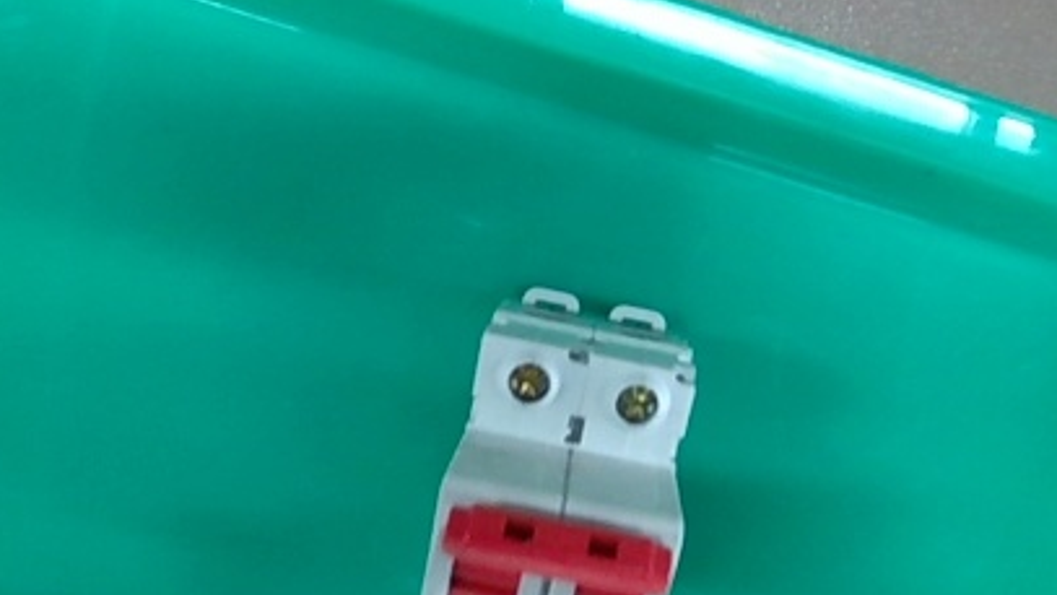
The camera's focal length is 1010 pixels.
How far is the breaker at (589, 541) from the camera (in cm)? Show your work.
Actual size ≈ 3.6 cm
Opposite edges: (436, 511), (675, 559)
Apparent size = √((675 − 436)² + (559 − 511)²) = 244 px
Depth = focal length × actual size / apparent size = 1010 × 3.6 / 244 = 14.9 cm
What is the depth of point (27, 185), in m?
0.20
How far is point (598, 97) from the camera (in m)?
0.19
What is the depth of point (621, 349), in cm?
17.6
